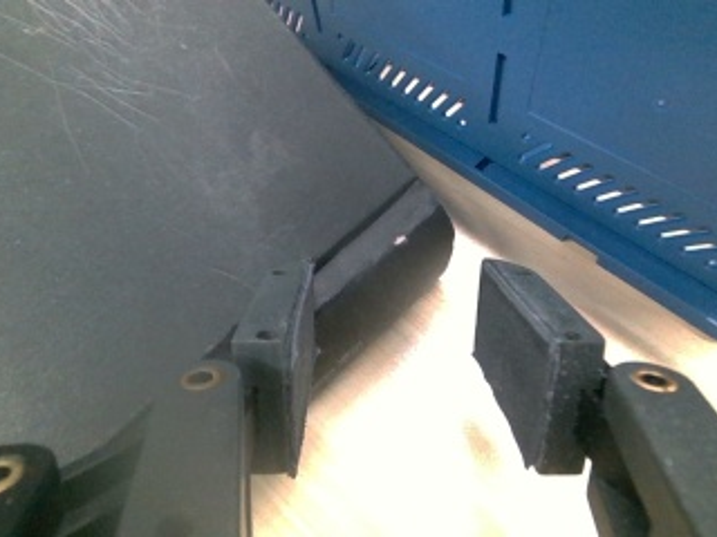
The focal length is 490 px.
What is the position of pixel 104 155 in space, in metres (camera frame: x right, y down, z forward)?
(-0.074, -0.033, 0.141)

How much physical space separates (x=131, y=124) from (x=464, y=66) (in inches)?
4.03

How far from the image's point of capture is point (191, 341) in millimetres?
98

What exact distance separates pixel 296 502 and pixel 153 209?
8.3 centimetres

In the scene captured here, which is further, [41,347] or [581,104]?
[581,104]

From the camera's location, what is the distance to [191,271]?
110 millimetres

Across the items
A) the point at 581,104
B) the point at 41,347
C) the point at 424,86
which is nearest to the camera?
the point at 41,347

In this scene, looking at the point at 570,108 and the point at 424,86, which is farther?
the point at 424,86

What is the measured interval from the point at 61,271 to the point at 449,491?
0.108 metres

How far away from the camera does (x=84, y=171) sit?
137 mm

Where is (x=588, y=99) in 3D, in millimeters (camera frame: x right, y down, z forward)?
(56, -42, 119)

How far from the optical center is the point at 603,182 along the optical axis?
133 millimetres

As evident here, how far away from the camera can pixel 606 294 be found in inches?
5.57

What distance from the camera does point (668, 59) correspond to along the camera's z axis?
0.325 feet

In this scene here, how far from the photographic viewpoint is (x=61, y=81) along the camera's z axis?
0.161 m

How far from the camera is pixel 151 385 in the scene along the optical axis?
9.4 cm

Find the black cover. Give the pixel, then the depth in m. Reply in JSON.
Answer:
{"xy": [81, 202], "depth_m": 0.129}
